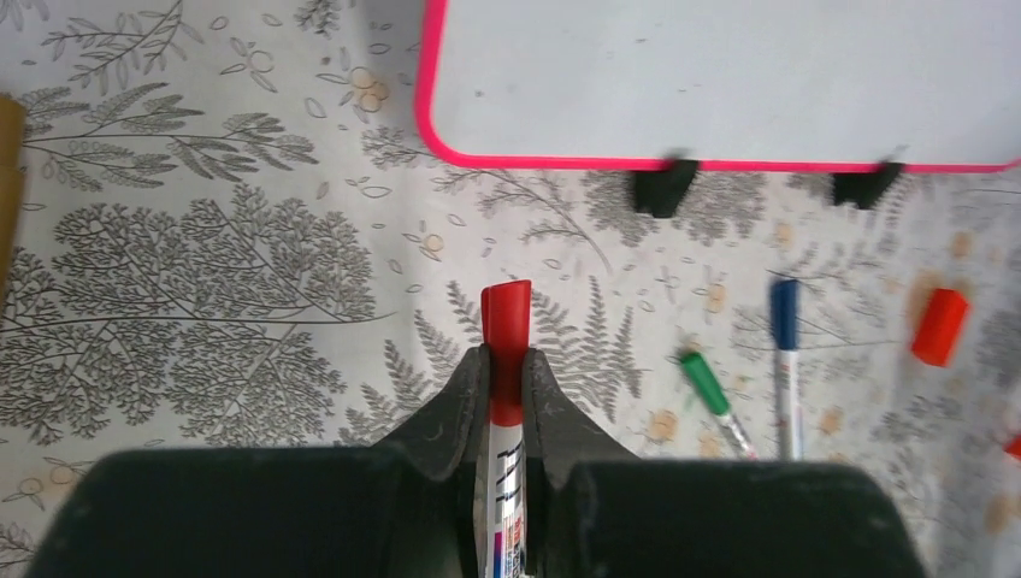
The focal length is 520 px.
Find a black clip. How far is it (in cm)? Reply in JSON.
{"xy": [657, 186], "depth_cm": 24.1}
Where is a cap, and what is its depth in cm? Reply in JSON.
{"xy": [944, 316], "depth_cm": 35.7}
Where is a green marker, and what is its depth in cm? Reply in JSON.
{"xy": [692, 361], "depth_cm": 27.9}
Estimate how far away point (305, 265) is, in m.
0.206
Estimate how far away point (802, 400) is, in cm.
32.6
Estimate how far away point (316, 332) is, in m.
0.210
